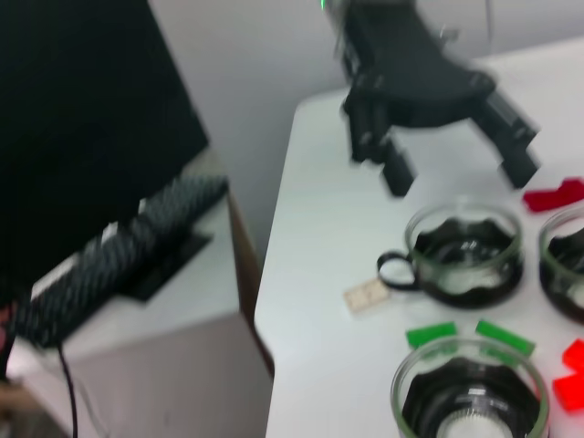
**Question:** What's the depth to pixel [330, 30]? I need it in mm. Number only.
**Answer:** 690

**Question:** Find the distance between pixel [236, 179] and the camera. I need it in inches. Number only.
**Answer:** 33.3

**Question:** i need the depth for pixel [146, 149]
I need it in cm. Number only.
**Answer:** 81.9

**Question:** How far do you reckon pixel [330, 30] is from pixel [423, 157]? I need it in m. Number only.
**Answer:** 0.249

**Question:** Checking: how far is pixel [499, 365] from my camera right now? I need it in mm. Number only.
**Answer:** 301

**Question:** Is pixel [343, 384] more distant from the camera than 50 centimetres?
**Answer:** Nope.

